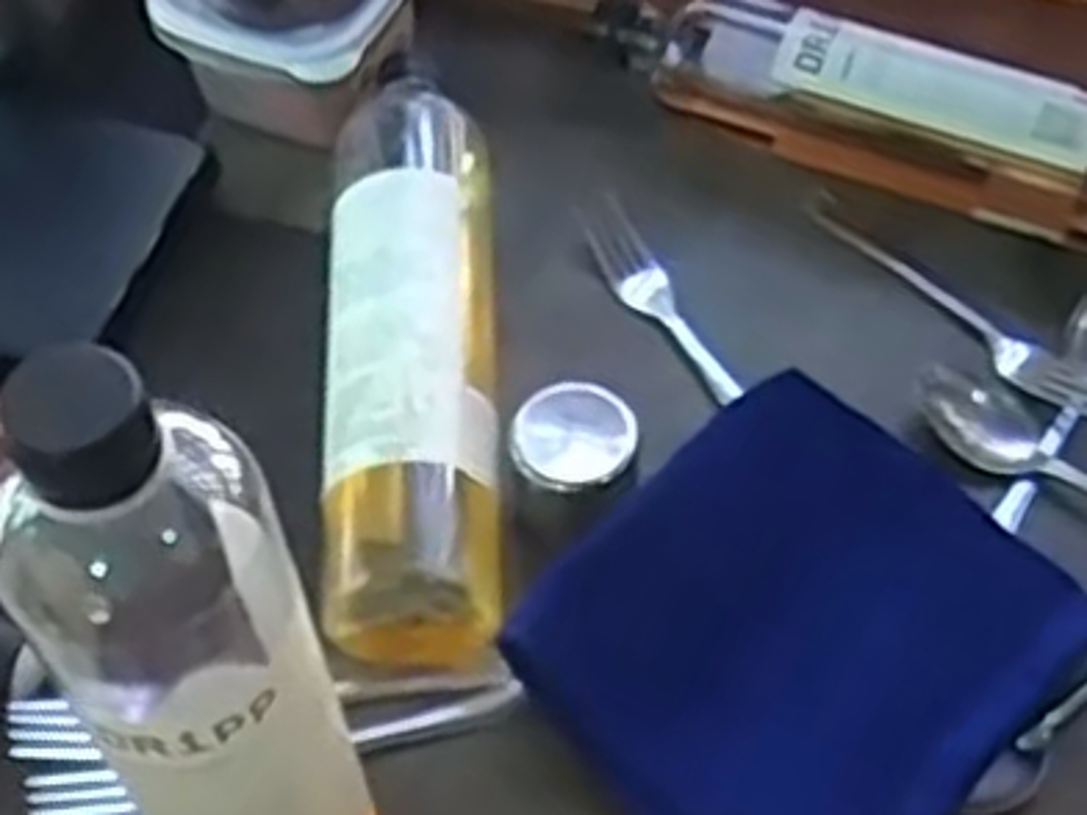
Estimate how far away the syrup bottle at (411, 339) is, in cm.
65.5
